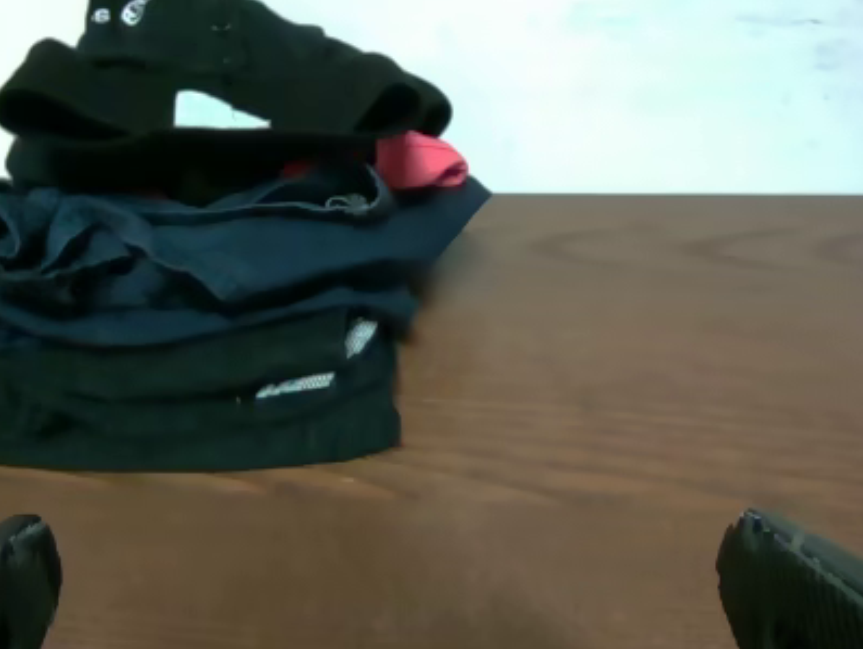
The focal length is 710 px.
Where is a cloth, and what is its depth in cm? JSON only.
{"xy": [178, 37], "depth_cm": 41.3}
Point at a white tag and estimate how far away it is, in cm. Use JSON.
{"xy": [202, 113], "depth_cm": 34.9}
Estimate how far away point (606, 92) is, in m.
0.556
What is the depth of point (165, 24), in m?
0.423
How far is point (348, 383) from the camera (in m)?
0.355
